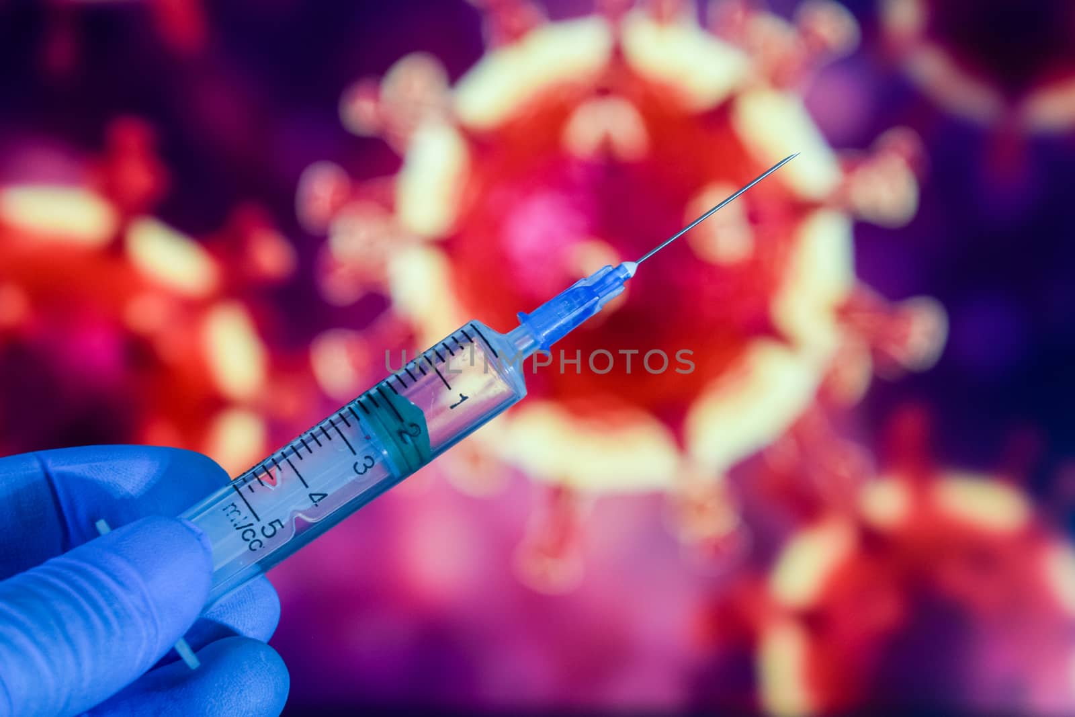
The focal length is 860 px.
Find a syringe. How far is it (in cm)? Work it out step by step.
Position in the image: (392, 430)
Edges: (216, 550), (793, 155)
Apparent span = √((793 - 216)² + (550 - 155)²) = 699 px
Physical span ≈ 10.3 cm
Distance = focal length · physical span / apparent span = 860 · 10.3 / 699 = 12.7 cm
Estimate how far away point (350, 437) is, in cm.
12.6
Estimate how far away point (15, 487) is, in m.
0.127
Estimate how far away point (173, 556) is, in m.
0.111
